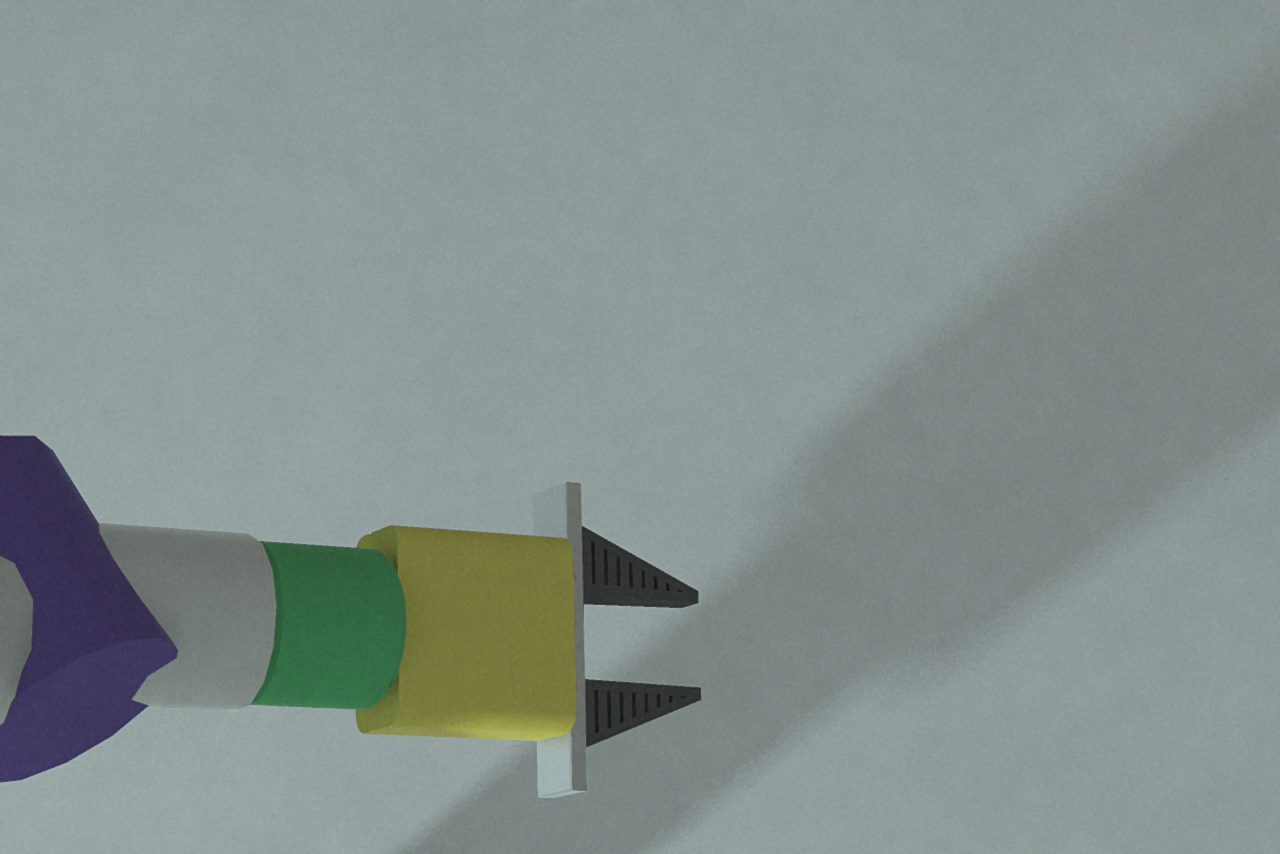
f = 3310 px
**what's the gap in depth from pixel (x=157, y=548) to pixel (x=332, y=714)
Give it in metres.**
0.35

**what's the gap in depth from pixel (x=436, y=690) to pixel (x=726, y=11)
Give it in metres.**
0.45

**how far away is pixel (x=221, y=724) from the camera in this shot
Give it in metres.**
1.29

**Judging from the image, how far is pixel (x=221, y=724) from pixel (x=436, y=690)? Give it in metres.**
0.33

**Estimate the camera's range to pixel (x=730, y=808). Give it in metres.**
1.28

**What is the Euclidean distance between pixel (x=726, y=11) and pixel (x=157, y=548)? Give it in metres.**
0.56

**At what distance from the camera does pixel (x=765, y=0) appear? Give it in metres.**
1.43

